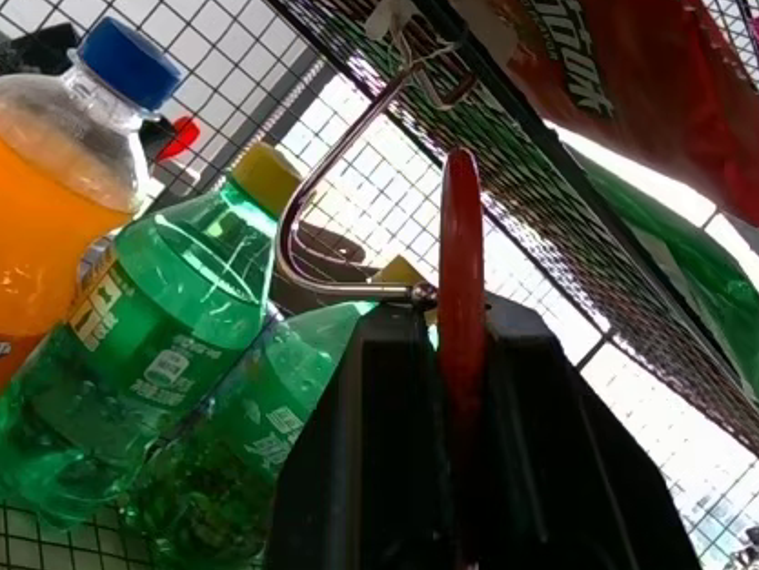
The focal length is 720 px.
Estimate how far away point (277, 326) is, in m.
0.291
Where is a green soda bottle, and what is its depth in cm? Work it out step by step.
Location: (170, 308)
Endpoints: (25, 505), (281, 157)
Apparent size = sqrt((281 - 25)**2 + (505 - 157)**2) = 432 px
Actual size ~ 15.4 cm
Distance = focal length * actual size / apparent size = 720 * 15.4 / 432 = 25.7 cm
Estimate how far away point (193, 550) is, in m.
0.294
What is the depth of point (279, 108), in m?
0.776
